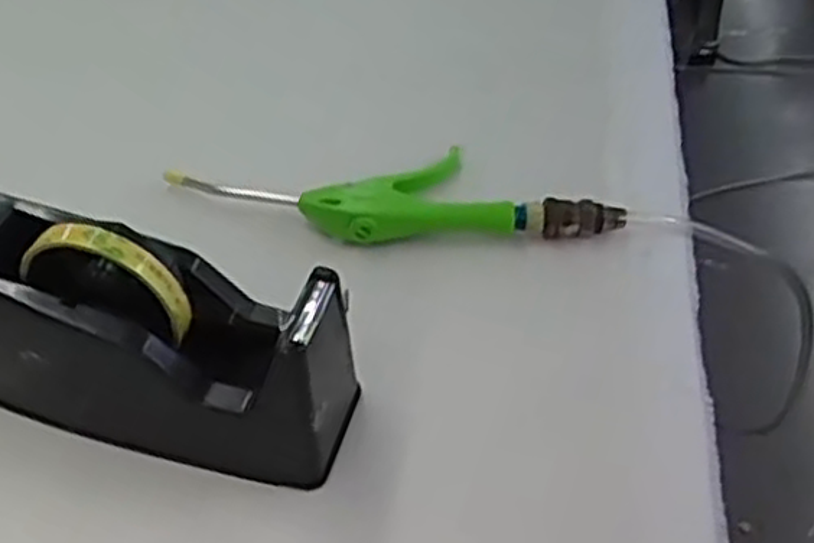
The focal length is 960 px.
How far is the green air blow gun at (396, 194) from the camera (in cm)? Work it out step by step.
Endpoints: (165, 177), (626, 220)
Physical size ≈ 28.8 cm
Apparent size = sqrt((626 - 165)^2 + (220 - 177)^2) = 463 px
Distance from the camera = focal length * physical size / apparent size = 960 * 28.8 / 463 = 59.7 cm
